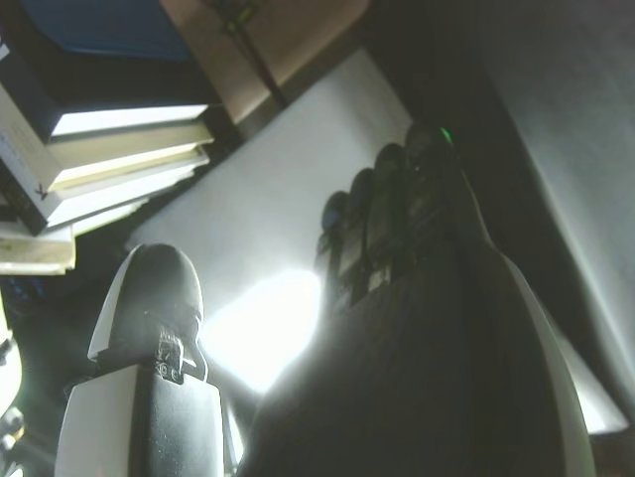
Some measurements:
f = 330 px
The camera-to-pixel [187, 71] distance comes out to 0.284 m.
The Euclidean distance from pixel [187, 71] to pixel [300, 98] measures 0.135 m.
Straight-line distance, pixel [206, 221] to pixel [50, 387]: 0.553 m.
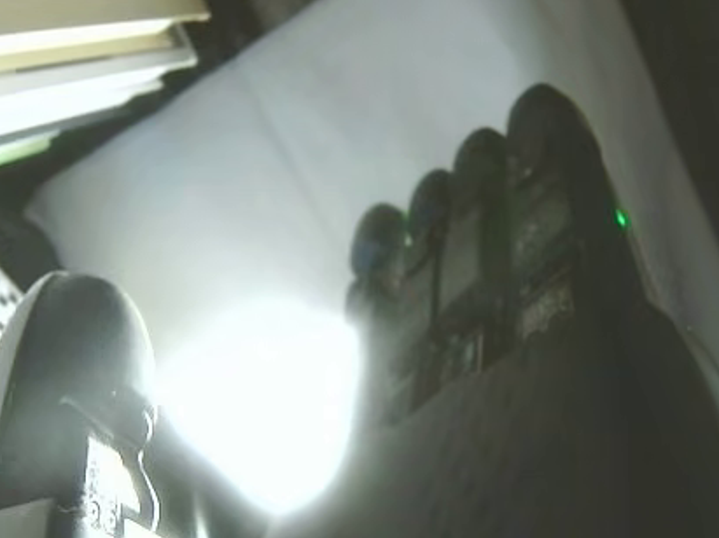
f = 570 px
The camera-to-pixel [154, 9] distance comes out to 0.259 m.
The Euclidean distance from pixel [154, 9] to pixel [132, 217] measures 0.299 m.
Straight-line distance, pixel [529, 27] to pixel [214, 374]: 0.417 m.
